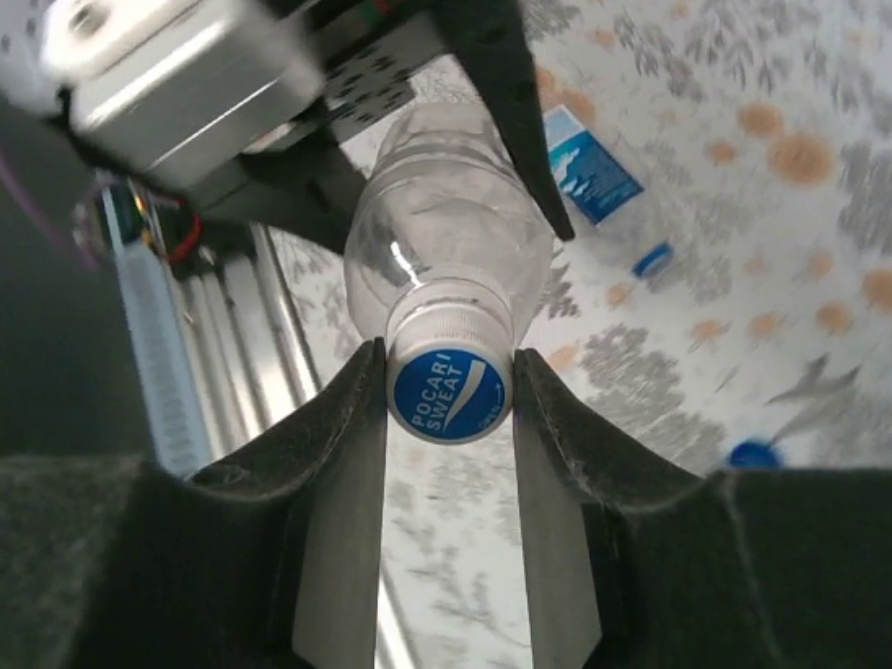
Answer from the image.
Q: Please report the distance between the fingertips and the blue cap at [450, 394].
A: Approximately 3.9 centimeters.
